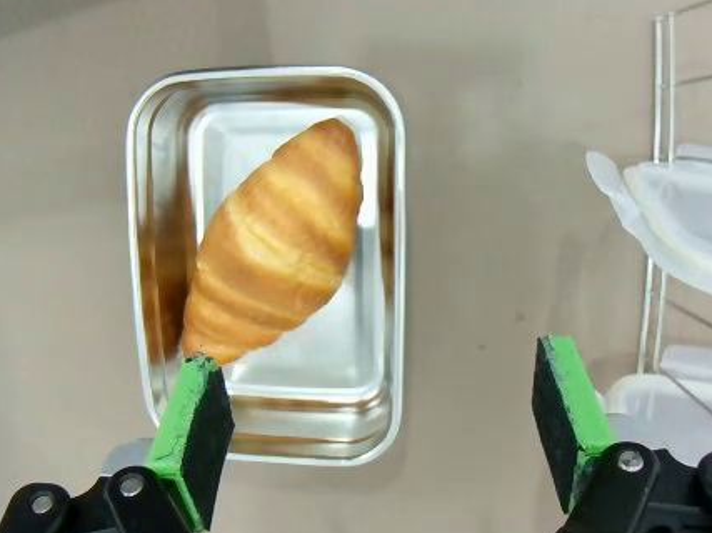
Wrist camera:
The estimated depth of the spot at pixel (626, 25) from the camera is 0.284 meters.
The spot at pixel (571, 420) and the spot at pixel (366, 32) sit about 0.253 meters from each other.
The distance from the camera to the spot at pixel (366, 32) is 0.304 meters.
